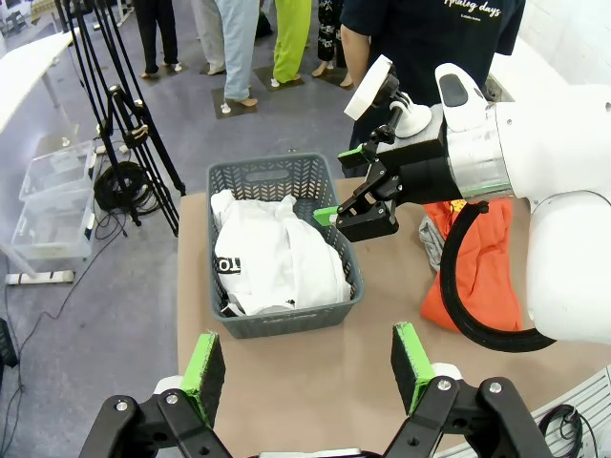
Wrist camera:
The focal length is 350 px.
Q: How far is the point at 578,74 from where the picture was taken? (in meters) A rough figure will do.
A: approx. 1.6 meters
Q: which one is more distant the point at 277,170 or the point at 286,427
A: the point at 277,170
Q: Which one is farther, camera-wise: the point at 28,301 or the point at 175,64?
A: the point at 175,64
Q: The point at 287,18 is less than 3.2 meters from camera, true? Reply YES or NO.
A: YES
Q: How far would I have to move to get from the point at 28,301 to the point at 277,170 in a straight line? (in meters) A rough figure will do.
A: approx. 1.7 meters
